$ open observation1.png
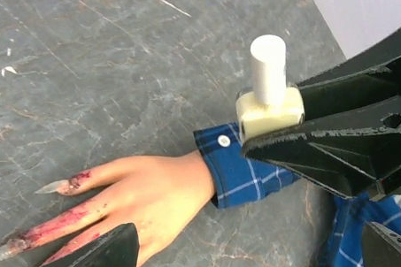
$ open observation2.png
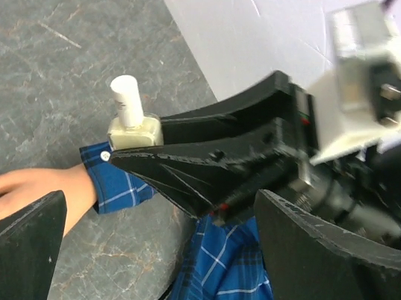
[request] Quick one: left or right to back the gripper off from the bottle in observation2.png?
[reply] Right
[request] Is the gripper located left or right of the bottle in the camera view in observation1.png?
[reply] Left
